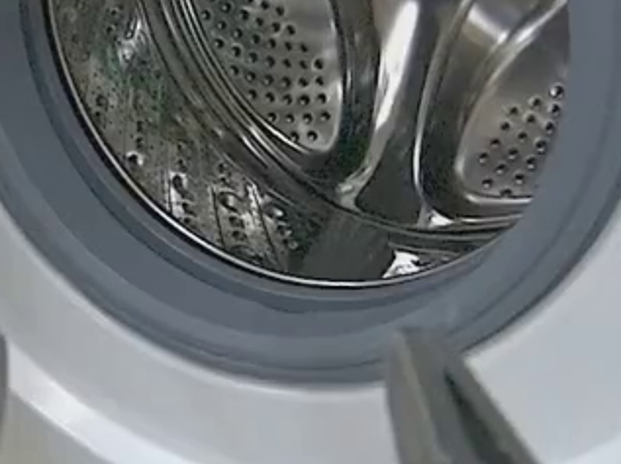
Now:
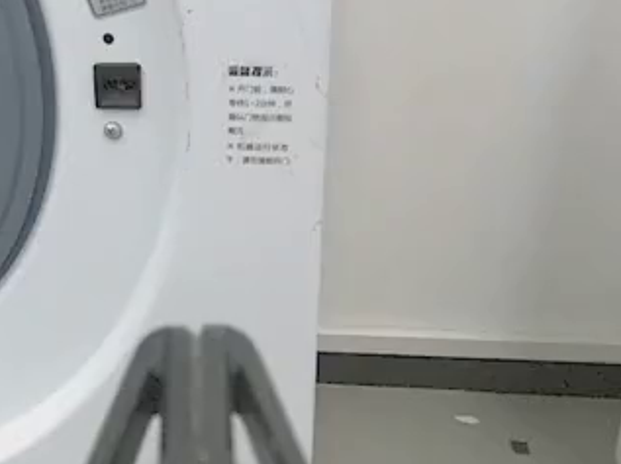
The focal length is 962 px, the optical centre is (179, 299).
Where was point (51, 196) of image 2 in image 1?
out of view
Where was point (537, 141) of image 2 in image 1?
out of view
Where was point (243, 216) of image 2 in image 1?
out of view
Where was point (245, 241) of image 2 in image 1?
out of view
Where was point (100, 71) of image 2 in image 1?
out of view
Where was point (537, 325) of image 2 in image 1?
out of view
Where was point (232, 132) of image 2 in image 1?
out of view
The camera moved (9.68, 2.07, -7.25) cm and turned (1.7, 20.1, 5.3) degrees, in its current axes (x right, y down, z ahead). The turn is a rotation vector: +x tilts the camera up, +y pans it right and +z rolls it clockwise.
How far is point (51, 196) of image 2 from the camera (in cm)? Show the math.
In image 1: out of view, so can't triangulate
Estimated depth ≈ 48.2 cm
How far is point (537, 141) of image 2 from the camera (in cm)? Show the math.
In image 1: out of view, so can't triangulate
Estimated depth ≈ 92.0 cm
